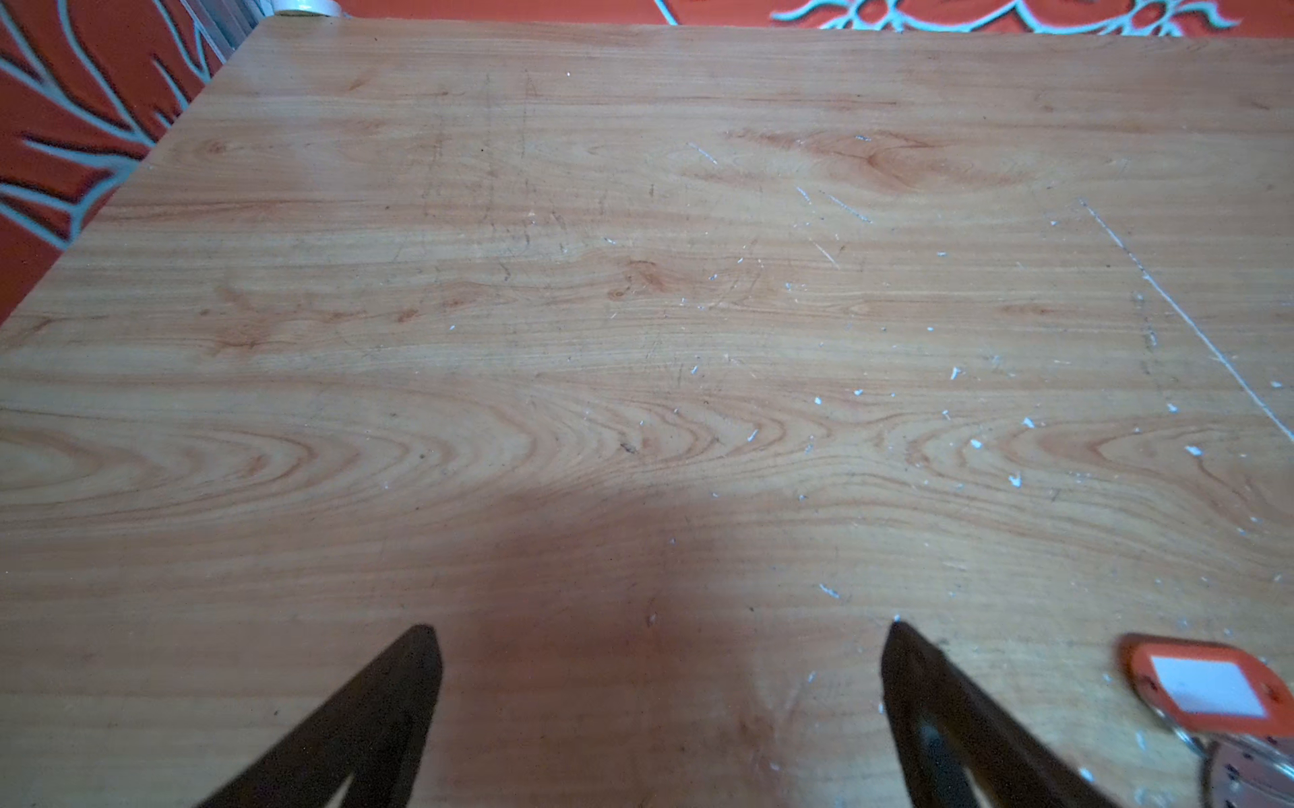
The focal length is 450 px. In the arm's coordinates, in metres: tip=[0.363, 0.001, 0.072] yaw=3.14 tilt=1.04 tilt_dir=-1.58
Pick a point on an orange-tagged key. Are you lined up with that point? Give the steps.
Orange-tagged key: pixel (1170, 677)
Going straight down, the gripper lands at: (653, 666)
Gap right in the picture: about 0.162 m
Gap up in the picture: about -0.004 m
Picture right, in the arm's axes = (cos(yaw), sin(yaw)) = (cos(3.14), sin(3.14)) = (-1.000, 0.002)
Picture up, in the arm's axes = (-sin(yaw), cos(yaw)) = (-0.002, -1.000)
Move = gap right * picture right + gap up * picture up = 0.162 * (-1.000, 0.002) + (-0.004) * (-0.002, -1.000) = (-0.162, 0.004) m
Target = tip + move = (0.363, 0.001) + (-0.162, 0.004) = (0.201, 0.005) m
Distance to move = sqrt((-0.162)^2 + 0.004^2) = 0.162 m
Lined up (within 0.02 m)? 0.162 >= 0.02, so no
